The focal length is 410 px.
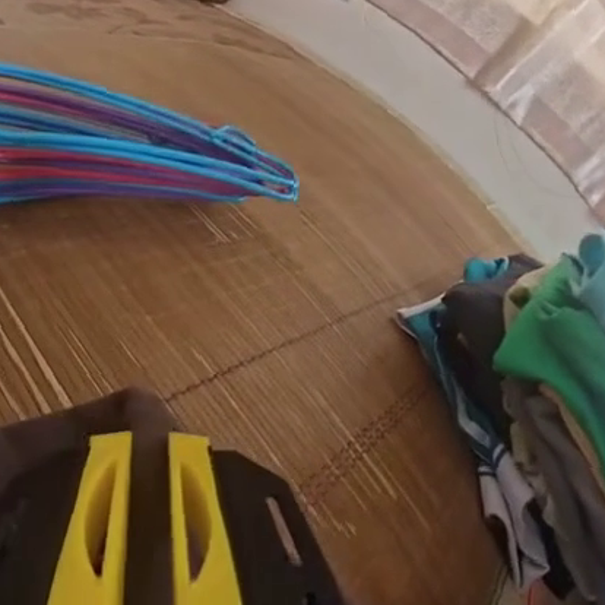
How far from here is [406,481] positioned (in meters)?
0.299

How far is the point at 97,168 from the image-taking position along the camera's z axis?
0.251 meters

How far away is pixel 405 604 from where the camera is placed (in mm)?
226

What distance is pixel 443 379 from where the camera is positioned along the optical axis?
420mm

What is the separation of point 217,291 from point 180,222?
7.8 centimetres

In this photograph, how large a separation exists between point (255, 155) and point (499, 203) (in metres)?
1.208

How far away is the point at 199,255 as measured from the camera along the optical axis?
12.93 inches

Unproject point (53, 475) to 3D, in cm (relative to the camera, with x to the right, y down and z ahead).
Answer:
(-5.8, 3.9, 7.9)

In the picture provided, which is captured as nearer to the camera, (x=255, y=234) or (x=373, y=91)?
(x=255, y=234)

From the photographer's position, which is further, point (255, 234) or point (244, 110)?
point (244, 110)

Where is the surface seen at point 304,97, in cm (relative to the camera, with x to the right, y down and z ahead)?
(3.0, -45.2, 90.3)

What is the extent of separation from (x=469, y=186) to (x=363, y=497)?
3.925ft

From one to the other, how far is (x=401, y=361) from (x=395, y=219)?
31.4 cm

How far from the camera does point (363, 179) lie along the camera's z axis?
2.299 feet

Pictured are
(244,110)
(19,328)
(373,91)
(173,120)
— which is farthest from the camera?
(373,91)

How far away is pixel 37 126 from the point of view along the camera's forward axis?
0.287m

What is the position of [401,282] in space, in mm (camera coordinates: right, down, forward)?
(119, -27, 517)

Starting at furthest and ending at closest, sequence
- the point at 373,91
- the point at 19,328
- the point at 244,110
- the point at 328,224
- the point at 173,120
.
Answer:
the point at 373,91 → the point at 244,110 → the point at 328,224 → the point at 173,120 → the point at 19,328

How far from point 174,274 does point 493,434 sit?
1.044 feet

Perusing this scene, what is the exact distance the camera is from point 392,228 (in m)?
0.622

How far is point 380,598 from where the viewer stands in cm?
21.7

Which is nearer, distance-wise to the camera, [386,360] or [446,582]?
[446,582]

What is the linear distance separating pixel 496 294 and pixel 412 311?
10.1cm
